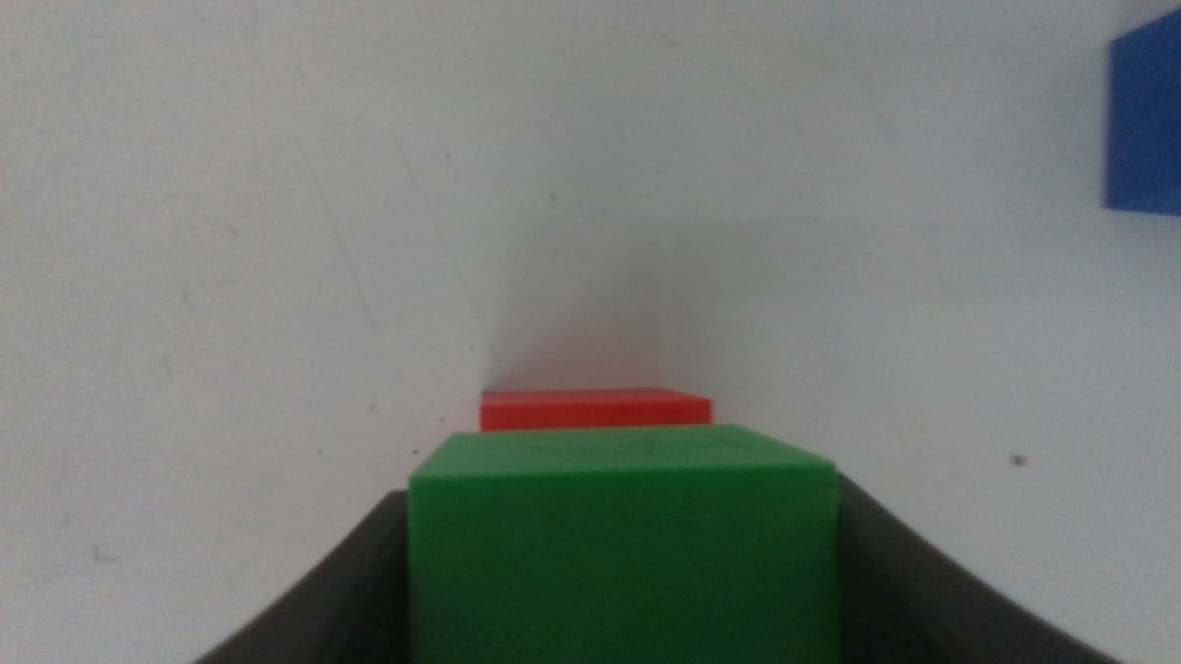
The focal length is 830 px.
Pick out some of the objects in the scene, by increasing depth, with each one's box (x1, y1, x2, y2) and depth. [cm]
1. red block: [480, 389, 712, 432]; 21.1 cm
2. blue block: [1105, 11, 1181, 216]; 22.9 cm

